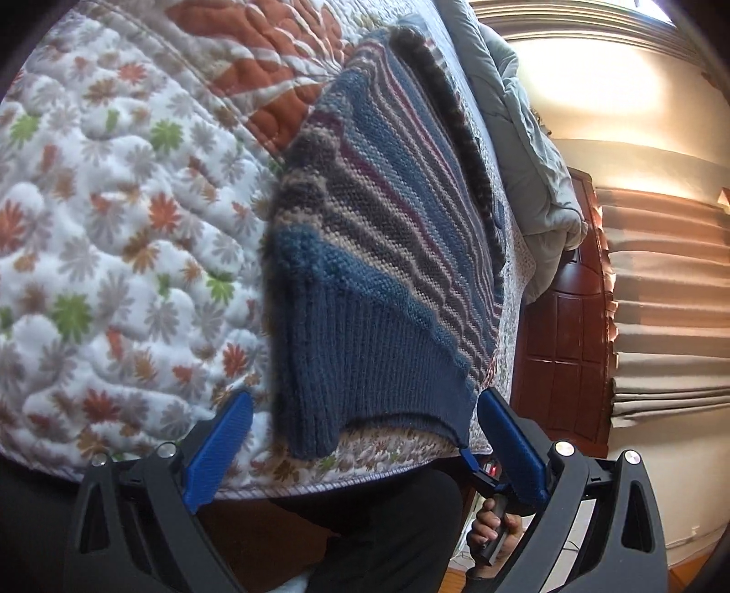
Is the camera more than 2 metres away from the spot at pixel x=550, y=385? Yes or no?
No
